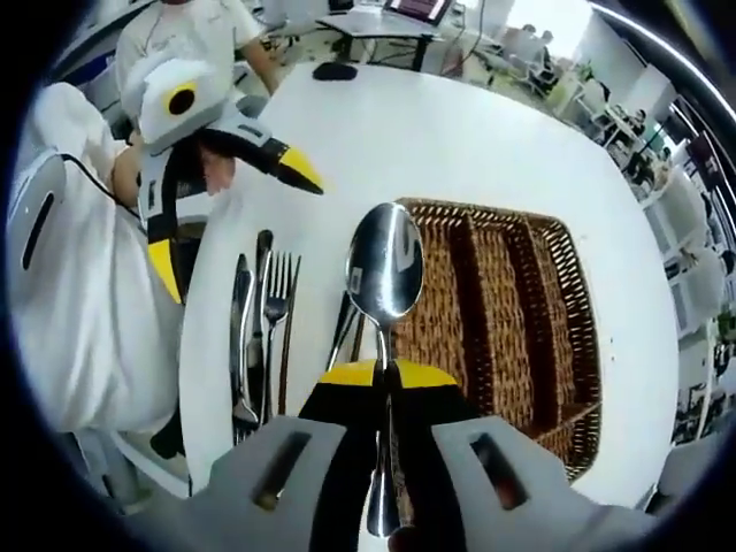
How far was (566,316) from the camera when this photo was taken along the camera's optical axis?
250 millimetres

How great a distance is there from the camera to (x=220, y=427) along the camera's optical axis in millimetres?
155

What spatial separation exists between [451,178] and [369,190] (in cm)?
12.4

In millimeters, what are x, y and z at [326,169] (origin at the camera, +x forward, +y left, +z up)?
(304, 74, 117)

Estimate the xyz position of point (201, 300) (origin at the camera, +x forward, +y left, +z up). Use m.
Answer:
(0.207, 0.193, -0.046)

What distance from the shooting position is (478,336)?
0.676ft

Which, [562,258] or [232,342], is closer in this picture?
[232,342]

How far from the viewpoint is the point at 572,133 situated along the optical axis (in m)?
0.56

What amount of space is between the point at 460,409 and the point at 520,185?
401 millimetres

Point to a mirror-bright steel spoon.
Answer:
(386,270)

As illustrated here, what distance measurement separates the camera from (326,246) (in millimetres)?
257

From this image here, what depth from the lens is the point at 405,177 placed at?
318 mm

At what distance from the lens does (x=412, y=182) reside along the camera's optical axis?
0.32 meters

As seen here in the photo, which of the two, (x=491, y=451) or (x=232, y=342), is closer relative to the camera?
(x=491, y=451)

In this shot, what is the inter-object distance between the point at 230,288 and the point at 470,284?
0.809 ft

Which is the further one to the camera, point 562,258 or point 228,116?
point 562,258

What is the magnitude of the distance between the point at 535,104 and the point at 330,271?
3363 mm

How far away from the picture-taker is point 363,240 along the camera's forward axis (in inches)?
5.50
